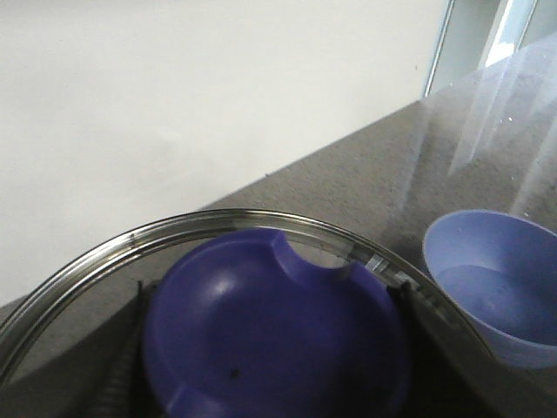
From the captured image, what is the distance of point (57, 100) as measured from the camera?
12.53 inches

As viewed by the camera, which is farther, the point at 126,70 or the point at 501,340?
the point at 126,70

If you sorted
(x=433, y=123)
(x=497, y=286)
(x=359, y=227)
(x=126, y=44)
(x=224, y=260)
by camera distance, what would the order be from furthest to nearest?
(x=433, y=123) > (x=359, y=227) > (x=497, y=286) > (x=126, y=44) > (x=224, y=260)

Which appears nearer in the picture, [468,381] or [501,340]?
[468,381]

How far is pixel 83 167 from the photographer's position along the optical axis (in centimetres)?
35.9

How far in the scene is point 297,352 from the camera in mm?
93

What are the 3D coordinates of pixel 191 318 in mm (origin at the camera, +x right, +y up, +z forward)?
(-19, -28, 94)

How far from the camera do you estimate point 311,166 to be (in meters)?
0.572

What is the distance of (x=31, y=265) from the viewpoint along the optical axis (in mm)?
369

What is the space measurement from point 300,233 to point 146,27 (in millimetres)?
233

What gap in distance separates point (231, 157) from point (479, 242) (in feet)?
0.885

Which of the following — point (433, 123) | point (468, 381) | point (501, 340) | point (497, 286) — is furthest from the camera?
point (433, 123)

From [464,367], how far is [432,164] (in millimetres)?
561

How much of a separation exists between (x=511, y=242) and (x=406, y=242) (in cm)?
10.2

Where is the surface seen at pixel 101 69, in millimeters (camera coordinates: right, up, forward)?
(-135, 93, 330)

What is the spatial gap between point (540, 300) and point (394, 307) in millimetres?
377

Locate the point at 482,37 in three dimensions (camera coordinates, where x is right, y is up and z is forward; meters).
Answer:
(0.702, 0.533, 1.493)

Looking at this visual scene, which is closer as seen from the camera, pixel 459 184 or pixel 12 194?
pixel 12 194

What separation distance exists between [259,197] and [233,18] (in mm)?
205

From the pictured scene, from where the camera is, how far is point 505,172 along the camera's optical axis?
0.594 meters

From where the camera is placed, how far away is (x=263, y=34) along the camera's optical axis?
42.6 centimetres

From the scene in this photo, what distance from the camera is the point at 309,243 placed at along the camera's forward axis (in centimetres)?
19.9

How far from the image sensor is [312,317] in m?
0.097
